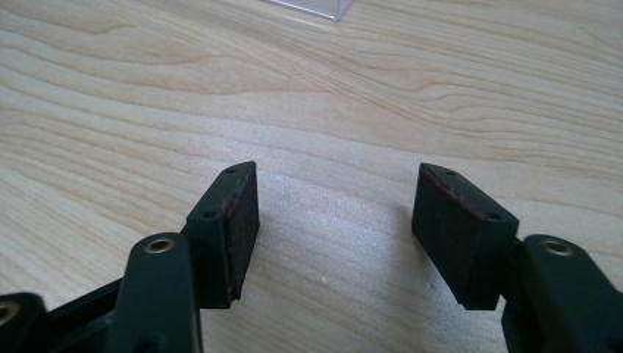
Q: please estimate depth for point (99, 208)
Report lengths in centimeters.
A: 11.2 cm
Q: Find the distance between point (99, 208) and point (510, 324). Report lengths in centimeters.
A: 12.6 cm
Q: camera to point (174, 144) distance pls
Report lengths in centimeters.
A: 12.5 cm
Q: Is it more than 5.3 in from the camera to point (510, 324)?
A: no
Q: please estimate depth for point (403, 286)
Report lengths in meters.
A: 0.101 m
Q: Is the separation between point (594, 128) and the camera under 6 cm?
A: no
